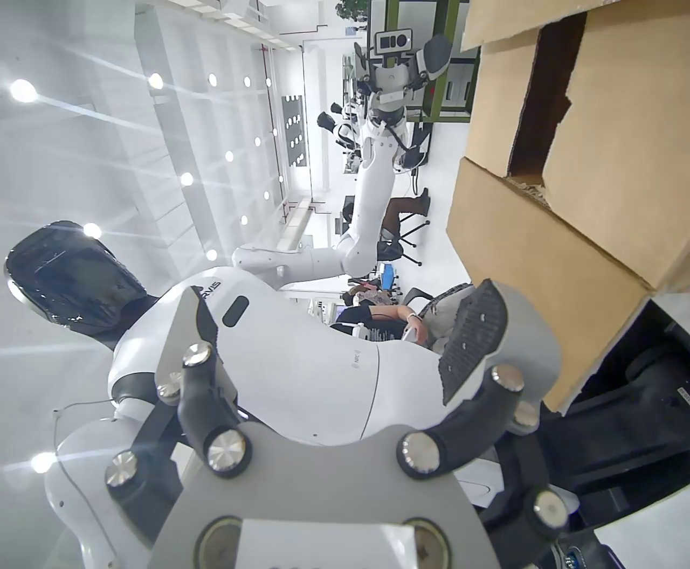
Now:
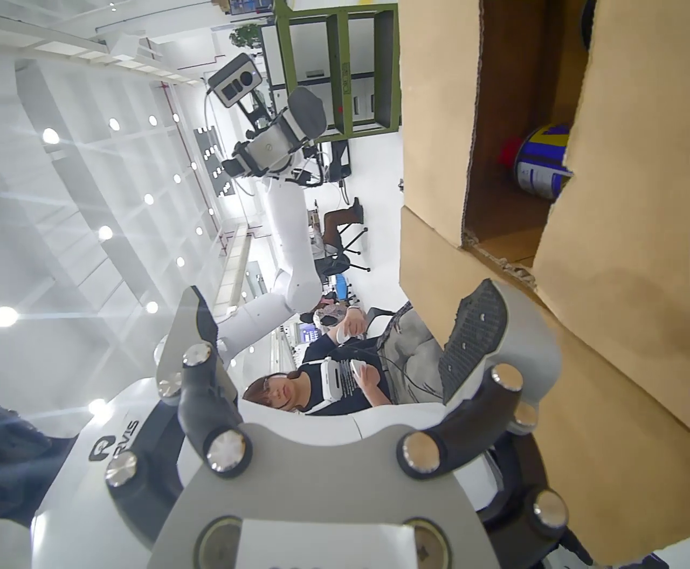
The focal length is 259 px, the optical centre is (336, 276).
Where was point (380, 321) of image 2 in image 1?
[419, 302]
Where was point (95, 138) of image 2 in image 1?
[194, 90]
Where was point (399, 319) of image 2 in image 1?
[437, 303]
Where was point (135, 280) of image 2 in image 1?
[203, 228]
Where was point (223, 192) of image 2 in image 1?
[296, 162]
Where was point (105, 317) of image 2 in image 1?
[172, 254]
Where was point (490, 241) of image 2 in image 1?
[532, 175]
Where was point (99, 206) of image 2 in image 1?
[187, 152]
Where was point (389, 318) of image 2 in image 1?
[427, 301]
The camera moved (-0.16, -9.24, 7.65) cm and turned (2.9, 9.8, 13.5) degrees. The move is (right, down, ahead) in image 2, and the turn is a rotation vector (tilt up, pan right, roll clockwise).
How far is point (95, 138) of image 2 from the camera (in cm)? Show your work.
Match in image 1: (194, 90)
Lens distortion: too large to triangulate
Depth by eye ≈ 377.6 cm
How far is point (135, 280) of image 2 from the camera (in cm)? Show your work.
Match in image 1: (203, 228)
Lens distortion: small
With the camera's turn undone = (203, 228) rotated by (-2.9, -9.8, -13.5) degrees = (135, 278)
Parallax in y = 278 - 280 = -2 px, too small to triangulate
Depth by eye ≈ 425.6 cm
